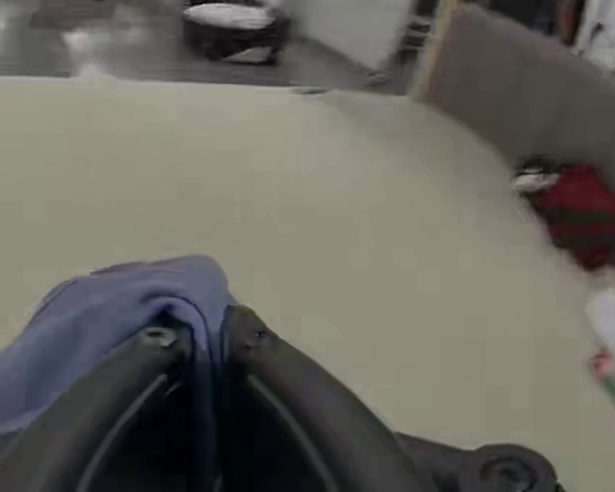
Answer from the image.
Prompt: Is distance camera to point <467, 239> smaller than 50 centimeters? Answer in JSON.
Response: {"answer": false}

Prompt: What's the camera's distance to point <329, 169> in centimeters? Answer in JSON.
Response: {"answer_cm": 74.8}

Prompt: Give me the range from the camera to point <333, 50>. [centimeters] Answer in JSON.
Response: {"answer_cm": 294.5}

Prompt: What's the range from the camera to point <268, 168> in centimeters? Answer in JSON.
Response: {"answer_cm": 68.7}

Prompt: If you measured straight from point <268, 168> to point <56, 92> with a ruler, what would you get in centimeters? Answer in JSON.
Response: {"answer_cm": 44.5}

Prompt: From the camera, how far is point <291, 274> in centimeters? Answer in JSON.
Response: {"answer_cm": 51.9}

